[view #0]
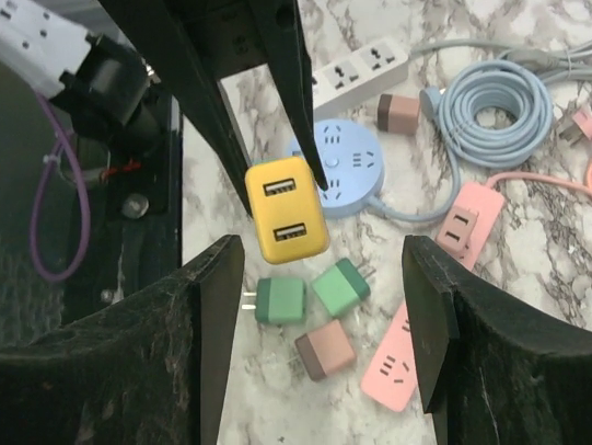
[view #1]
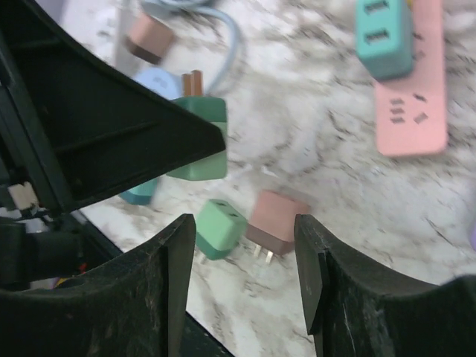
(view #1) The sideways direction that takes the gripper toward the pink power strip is right.
